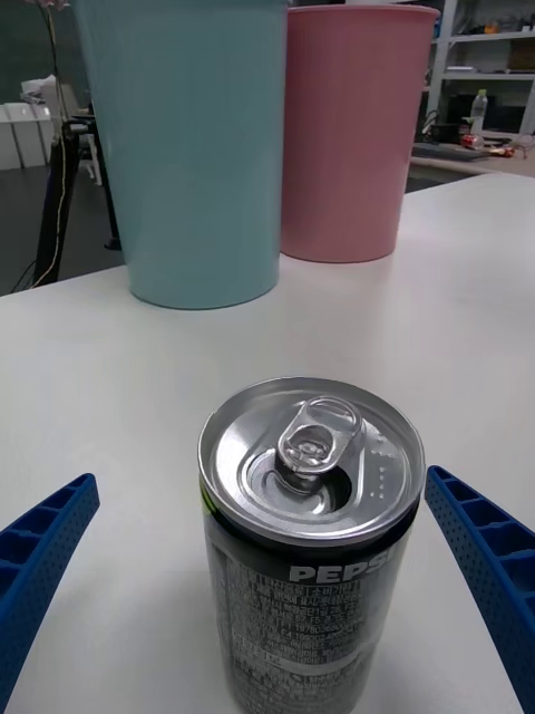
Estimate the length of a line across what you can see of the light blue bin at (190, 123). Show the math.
True size ≈ 13.9 cm
Opposite edges: (105, 154), (281, 154)
Size in pixels = 281 − 105 = 176 px
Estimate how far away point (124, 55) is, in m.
0.281
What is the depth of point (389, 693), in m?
0.147
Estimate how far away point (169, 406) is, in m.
0.276
